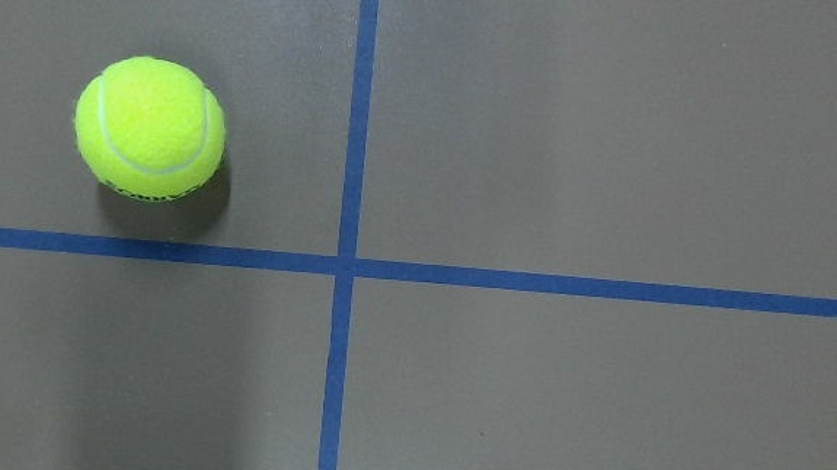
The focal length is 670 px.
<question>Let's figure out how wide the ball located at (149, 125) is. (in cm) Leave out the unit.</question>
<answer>6.5</answer>
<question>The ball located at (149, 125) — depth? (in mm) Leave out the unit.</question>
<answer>299</answer>
